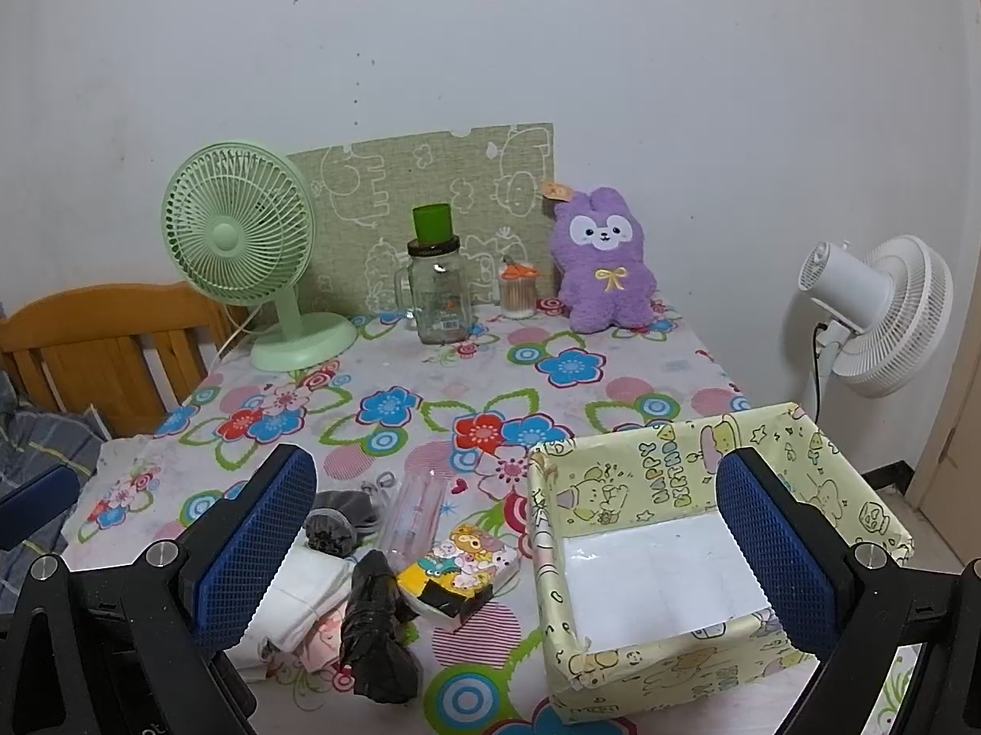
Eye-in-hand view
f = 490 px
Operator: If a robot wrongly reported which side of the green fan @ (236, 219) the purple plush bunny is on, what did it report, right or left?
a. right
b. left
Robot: b. left
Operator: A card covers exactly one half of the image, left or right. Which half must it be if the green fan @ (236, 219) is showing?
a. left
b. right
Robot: b. right
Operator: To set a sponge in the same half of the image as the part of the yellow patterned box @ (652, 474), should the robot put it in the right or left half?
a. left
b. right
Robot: b. right
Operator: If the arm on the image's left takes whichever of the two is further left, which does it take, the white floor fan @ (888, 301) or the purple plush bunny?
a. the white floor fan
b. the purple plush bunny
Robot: b. the purple plush bunny
